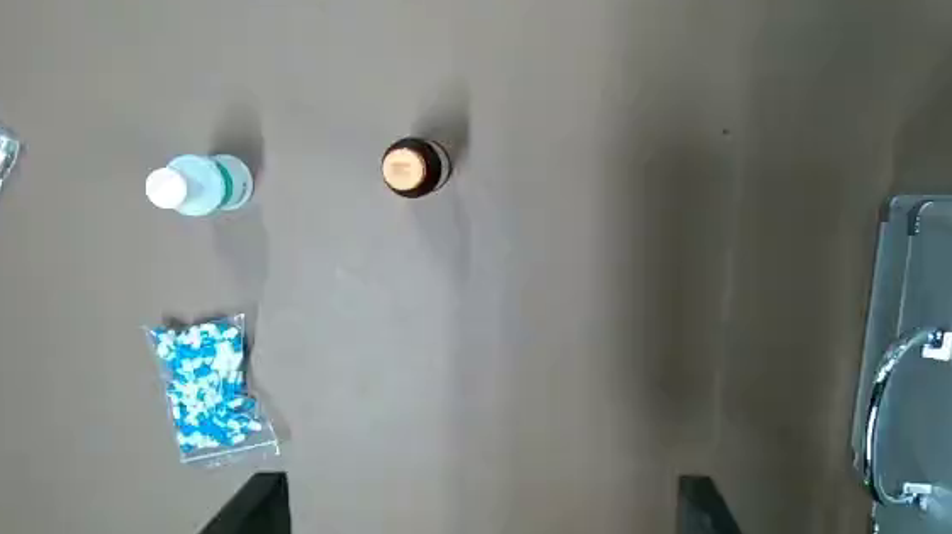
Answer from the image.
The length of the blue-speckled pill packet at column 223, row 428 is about 13 centimeters.
